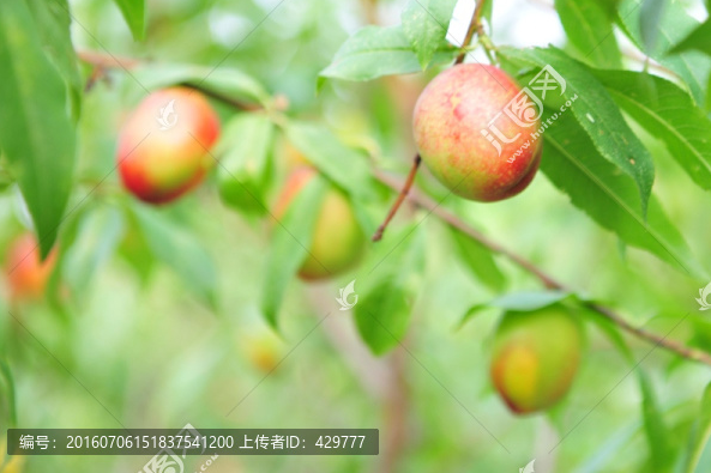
How much distance separates the camera from the unripe green peach @ [477, 132]?
=> 42.7 cm
What's the camera's distance to pixel [480, 107]?
=> 42.8 cm
Please estimate how far pixel [252, 157] lies from the unripe green peach @ [477, 132].
=> 22.4 cm
I'd like the distance from the camera to pixel [252, 157].
=> 61.3 cm
Does the gap between the lens and pixel [0, 83] exceed 50 cm? Write 1 for yes and 0 for no.
=> 0
what depth is pixel [582, 92] at
=> 42.0 cm
Tell me how far it is between pixel [0, 83] and pixel [480, 107].
=> 16.0 cm
